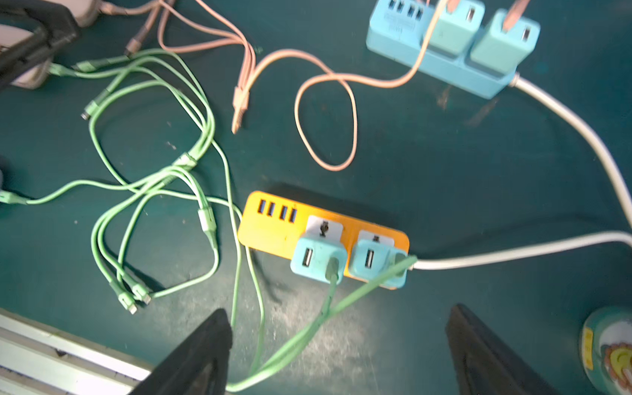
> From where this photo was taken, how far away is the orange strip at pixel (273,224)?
24cm.
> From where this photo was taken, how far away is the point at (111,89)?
31cm.
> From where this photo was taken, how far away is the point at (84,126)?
31cm.
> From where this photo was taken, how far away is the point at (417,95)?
28cm.
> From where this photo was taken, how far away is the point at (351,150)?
28cm.
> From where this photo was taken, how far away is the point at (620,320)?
22cm.
